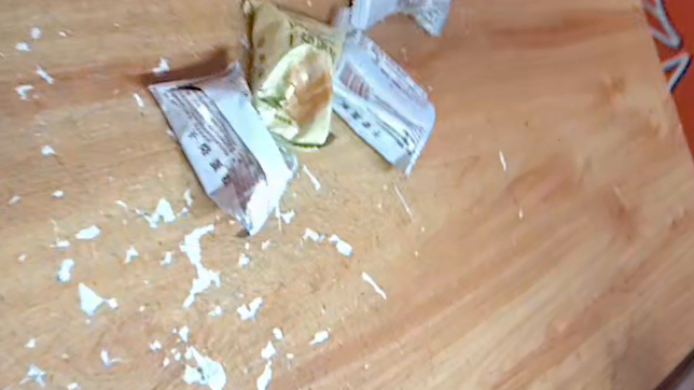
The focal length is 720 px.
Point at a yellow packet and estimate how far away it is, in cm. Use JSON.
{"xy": [299, 49], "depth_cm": 33.5}
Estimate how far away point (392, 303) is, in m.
0.379
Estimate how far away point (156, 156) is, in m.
0.310
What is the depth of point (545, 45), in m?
0.543
